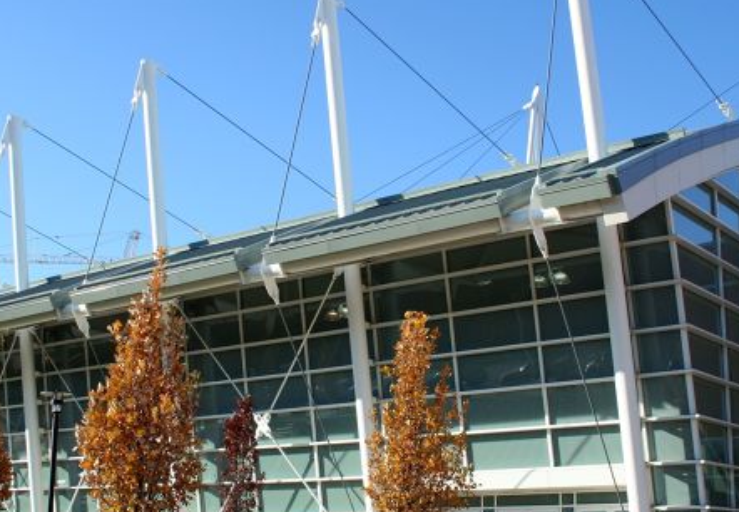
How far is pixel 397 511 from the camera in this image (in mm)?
22206

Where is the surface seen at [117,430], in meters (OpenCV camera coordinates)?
(-4.16, 2.89, 19.74)

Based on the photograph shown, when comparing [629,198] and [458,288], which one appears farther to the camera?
[458,288]

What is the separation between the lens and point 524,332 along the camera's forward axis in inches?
1125

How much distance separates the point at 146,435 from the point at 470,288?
11.6 metres

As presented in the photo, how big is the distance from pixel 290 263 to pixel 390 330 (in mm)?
3255

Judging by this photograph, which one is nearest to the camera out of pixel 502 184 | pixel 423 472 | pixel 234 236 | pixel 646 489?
pixel 423 472

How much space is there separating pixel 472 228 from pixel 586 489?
6671 millimetres

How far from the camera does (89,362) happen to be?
37634 millimetres

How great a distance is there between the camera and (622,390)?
26.6m

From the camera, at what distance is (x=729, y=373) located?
29.3 m

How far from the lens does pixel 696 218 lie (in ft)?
95.1

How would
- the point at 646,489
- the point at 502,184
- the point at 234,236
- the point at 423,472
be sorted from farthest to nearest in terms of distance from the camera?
the point at 234,236
the point at 502,184
the point at 646,489
the point at 423,472

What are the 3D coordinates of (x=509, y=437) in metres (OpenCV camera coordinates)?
(3.31, 4.31, 28.58)

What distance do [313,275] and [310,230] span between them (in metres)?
1.19

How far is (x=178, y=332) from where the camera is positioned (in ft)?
76.1

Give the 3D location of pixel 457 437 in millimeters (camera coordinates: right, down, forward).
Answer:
(1682, 3480, 23043)

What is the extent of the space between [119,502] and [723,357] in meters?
15.7

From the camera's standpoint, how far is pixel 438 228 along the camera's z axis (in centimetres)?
2630

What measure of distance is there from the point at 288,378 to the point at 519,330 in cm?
701

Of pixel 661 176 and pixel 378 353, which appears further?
pixel 378 353

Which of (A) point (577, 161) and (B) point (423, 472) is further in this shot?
(A) point (577, 161)

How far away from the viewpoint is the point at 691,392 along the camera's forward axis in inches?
1049
